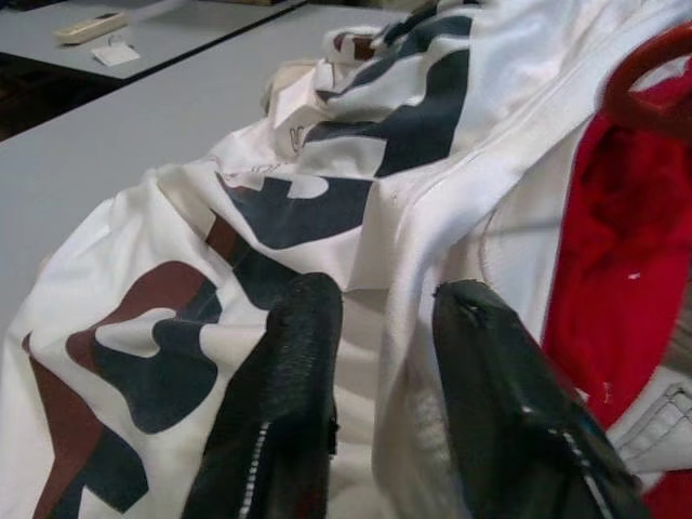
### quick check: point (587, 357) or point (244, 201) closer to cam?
point (587, 357)

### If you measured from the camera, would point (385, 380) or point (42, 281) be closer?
point (385, 380)

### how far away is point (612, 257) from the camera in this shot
15.5 cm

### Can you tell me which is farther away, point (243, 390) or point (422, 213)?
point (422, 213)

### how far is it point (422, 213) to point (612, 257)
9.1 cm

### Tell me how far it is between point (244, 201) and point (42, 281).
12.7 cm

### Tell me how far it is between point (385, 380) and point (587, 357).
7.9 cm

